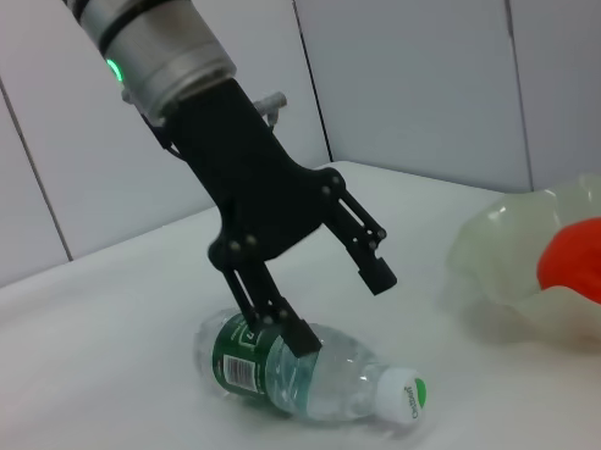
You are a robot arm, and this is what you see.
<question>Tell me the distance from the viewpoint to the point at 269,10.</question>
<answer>1.021 metres</answer>
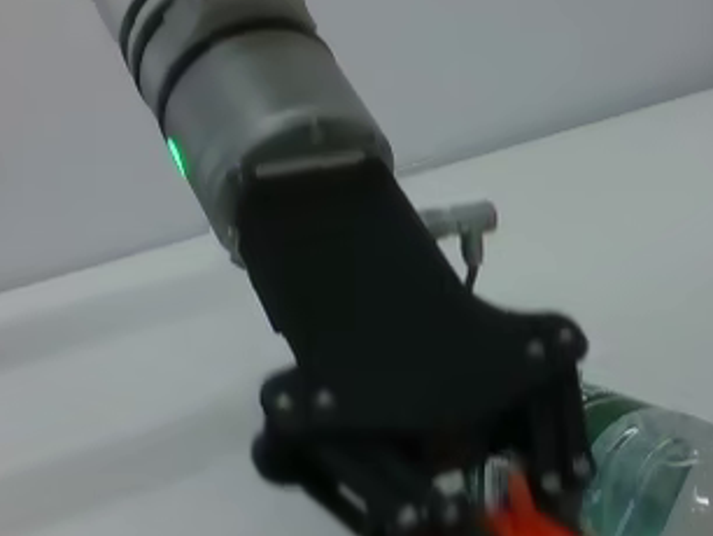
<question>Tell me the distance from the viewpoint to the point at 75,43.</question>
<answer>0.877 metres</answer>
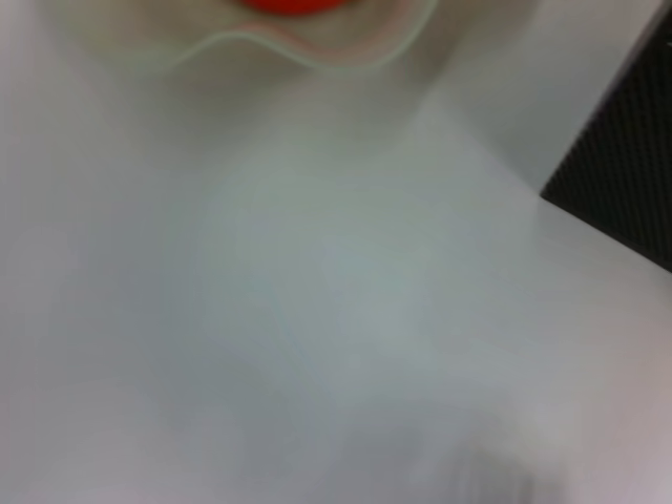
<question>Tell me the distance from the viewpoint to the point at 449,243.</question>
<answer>0.222 metres</answer>
